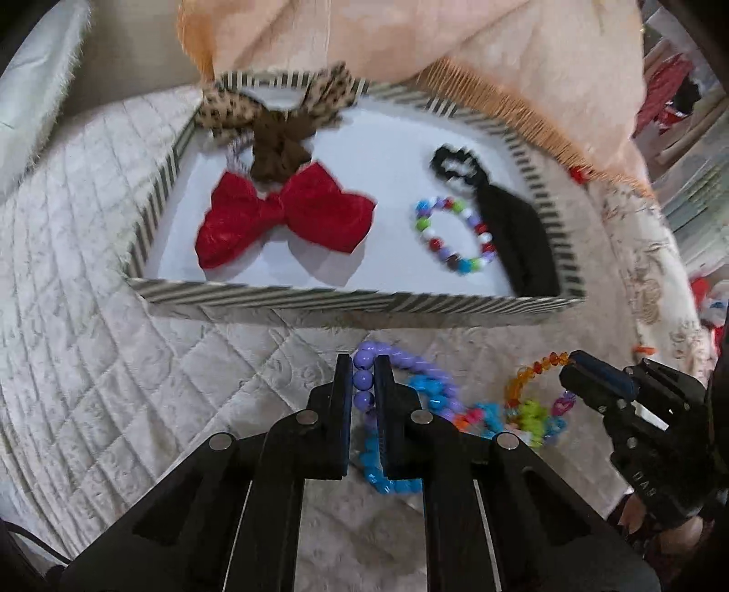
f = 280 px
Estimate how far from the lens the surface at 393,447 is.
About 71 mm.
How far does the black scrunchie seen at 515,228 lie from the point of view of this shot?
About 202 mm.
From the camera, how far is the leopard bow seen at 237,109?
About 167 mm.
Distance of the surface at 511,95 from the lens?
About 267 mm.
depth of the red bow seen at 283,214
About 157 mm.
Is the striped tray seen at 319,298 more remote from the camera than the surface at 554,133? True or false?
False.
What's the range from the camera to the surface at 283,236?
About 174 mm.
From this vantage point, how far off is the surface at 243,189?
About 156 mm.
